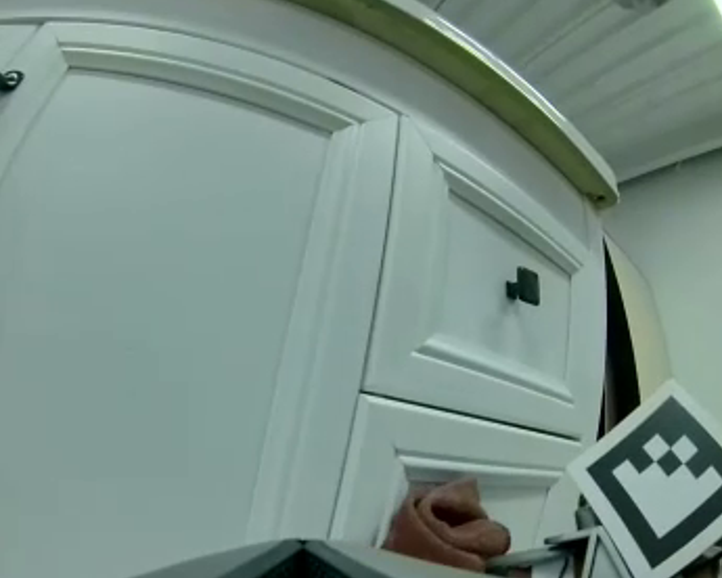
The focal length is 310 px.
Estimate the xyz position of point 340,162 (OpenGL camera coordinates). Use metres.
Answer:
(-0.013, 0.089, -0.225)

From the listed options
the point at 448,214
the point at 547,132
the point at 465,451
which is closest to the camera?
the point at 465,451

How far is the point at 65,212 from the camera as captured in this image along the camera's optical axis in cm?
13.2

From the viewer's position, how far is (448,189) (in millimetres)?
275

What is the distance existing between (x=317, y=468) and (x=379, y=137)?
23.9 cm

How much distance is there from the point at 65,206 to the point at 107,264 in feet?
0.149

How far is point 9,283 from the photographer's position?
0.349 feet

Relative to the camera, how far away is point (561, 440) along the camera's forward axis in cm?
28.1

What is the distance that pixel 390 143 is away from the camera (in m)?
0.252

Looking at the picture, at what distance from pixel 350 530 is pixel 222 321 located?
0.149m

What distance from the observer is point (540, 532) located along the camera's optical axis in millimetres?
249

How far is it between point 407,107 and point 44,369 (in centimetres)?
32.4

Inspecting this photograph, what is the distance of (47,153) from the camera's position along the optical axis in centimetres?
13.3

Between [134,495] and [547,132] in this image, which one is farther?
[547,132]

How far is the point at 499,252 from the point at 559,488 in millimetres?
248

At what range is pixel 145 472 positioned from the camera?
11.7 centimetres

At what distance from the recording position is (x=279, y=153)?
0.681ft

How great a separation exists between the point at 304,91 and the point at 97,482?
287mm

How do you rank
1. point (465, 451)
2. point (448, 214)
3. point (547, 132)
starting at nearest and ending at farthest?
point (465, 451), point (448, 214), point (547, 132)

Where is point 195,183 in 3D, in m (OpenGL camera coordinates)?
(-0.094, 0.068, -0.175)

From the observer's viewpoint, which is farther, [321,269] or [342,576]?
[321,269]

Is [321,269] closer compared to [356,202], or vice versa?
[321,269]

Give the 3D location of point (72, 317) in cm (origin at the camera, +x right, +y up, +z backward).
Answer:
(-14.5, -0.5, -12.1)
